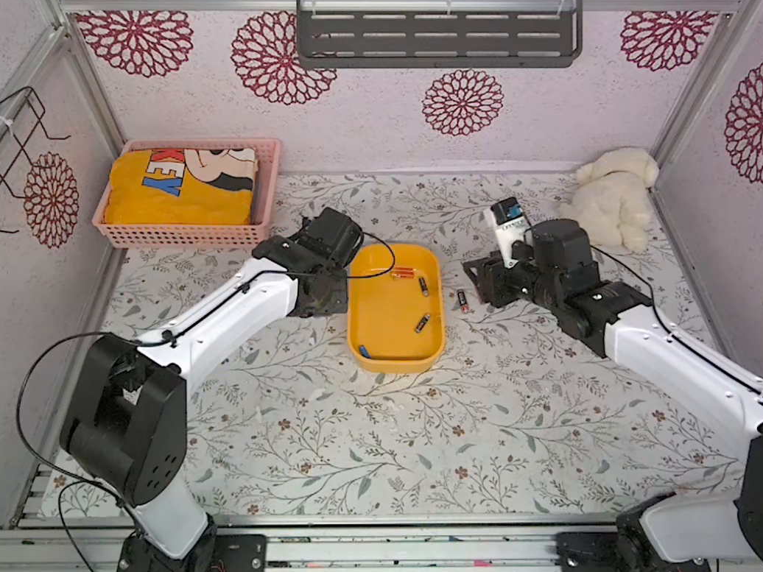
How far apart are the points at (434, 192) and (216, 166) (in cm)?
47.5
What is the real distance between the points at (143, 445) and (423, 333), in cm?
61.2
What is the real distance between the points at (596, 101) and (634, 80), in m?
0.080
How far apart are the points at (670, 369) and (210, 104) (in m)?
0.954
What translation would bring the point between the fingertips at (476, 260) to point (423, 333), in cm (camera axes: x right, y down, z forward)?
-7.2, 13.8, 12.3
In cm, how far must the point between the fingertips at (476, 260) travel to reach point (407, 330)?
21.0
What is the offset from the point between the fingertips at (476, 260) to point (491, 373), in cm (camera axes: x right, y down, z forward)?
4.2, 19.9, 7.8
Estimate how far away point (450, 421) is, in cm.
88.9
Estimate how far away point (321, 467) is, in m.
0.843
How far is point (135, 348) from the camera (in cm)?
47.7
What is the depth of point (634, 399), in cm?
91.5
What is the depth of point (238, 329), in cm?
54.0
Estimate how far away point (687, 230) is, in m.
1.178
